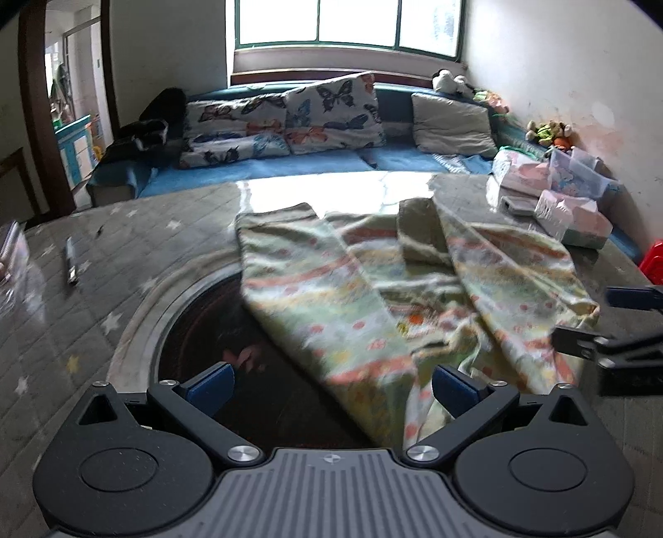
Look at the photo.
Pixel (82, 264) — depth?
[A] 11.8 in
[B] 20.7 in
[A]
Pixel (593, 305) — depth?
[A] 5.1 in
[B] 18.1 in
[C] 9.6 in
[C]
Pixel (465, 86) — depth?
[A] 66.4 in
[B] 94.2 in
[A]
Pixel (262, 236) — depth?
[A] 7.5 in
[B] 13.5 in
[B]
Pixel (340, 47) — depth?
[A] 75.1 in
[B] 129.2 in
[A]
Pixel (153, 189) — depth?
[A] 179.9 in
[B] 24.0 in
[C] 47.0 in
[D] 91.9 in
[C]
